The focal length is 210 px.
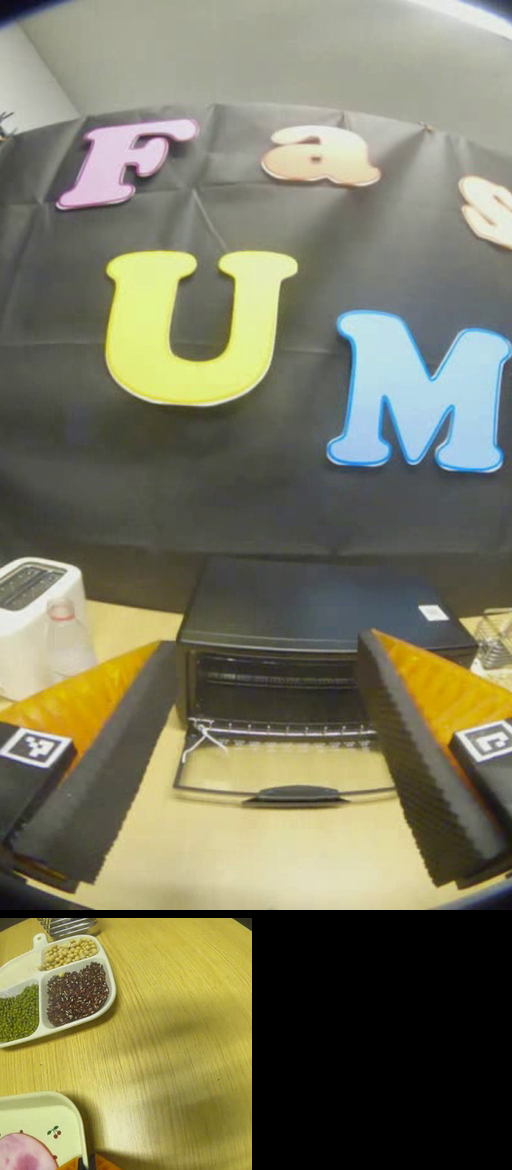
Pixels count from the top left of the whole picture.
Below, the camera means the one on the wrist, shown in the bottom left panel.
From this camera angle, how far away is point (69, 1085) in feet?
0.57

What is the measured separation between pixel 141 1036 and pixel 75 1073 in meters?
0.07

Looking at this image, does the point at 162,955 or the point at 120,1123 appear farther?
the point at 162,955

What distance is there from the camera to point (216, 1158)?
129 millimetres

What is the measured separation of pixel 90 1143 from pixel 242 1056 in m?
0.15

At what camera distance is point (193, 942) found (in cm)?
22.5

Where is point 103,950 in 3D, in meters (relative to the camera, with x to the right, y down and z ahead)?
(-0.021, -0.136, 0.239)

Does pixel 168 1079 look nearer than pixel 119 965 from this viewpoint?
Yes

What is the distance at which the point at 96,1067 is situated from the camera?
0.576ft

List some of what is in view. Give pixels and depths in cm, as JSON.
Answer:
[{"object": "round pink slice", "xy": [22, 1164], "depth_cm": 14.0}, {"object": "square plate", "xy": [20, 1107], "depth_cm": 16.3}, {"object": "divided tray", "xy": [49, 998], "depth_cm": 20.5}]

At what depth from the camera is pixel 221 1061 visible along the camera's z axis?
16.1cm

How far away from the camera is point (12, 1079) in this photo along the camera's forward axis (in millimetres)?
184

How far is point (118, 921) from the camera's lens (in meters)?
0.27

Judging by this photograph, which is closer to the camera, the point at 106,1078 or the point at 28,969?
the point at 106,1078

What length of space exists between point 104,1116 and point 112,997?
0.12 m

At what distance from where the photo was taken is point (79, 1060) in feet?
0.59

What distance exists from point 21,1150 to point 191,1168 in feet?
0.50

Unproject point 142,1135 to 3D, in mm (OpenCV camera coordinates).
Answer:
(16, 79, 146)
